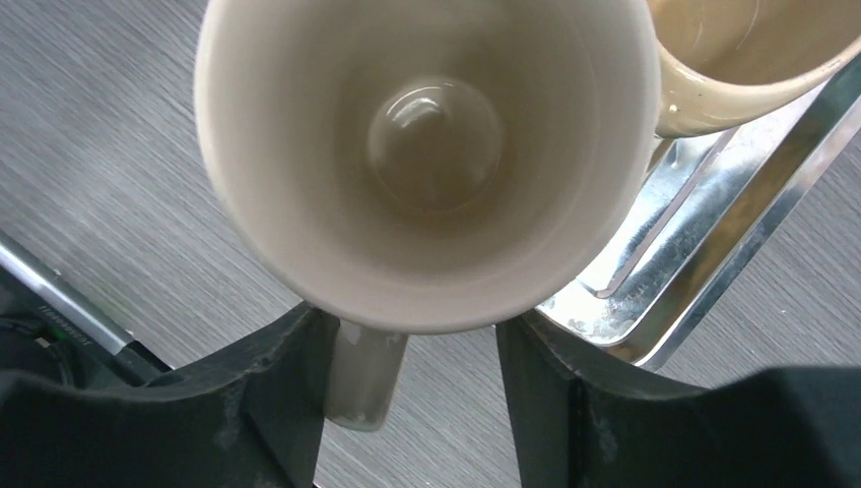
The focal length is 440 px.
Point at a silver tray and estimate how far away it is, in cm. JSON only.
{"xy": [730, 178], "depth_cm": 21.9}
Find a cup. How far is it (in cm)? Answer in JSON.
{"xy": [425, 129], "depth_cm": 16.0}
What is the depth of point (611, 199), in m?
0.086
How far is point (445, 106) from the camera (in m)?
0.159
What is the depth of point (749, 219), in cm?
21.8
